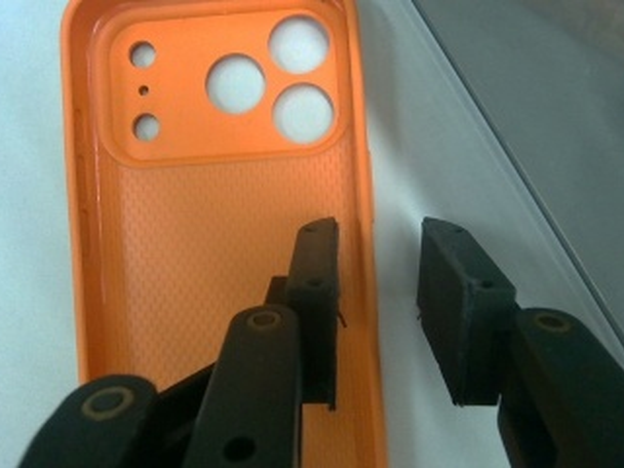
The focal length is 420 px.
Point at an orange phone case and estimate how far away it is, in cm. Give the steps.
Location: (194, 201)
Endpoints: (73, 241), (370, 225)
Apparent size = sqrt((370 - 73)^2 + (241 - 225)^2) = 297 px
True size ≈ 7.9 cm
Distance = focal length * true size / apparent size = 420 * 7.9 / 297 = 11.2 cm
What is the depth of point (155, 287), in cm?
11.1
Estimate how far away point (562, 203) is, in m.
0.113
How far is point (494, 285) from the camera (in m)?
0.072
